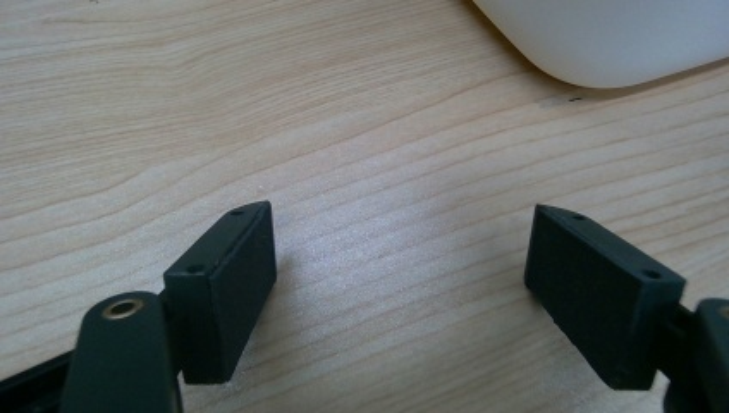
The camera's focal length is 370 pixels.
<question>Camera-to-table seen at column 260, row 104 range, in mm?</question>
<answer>139</answer>
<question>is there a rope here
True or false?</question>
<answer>False.</answer>
